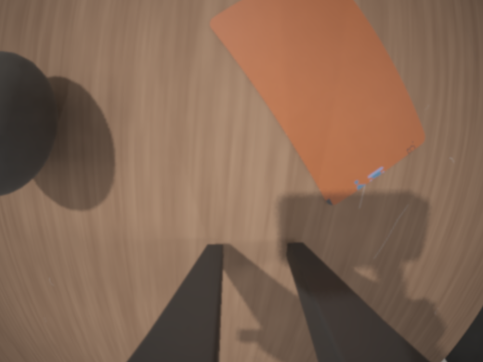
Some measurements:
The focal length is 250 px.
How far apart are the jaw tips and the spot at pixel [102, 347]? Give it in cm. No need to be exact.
14

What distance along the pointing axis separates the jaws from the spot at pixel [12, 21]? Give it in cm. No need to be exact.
1

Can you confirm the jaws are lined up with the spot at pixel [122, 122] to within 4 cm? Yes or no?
no

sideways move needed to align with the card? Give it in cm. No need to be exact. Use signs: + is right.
+2

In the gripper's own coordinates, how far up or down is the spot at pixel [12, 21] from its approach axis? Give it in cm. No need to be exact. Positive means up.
+11

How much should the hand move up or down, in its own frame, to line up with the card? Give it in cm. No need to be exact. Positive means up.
+7

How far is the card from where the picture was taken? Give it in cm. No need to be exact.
8

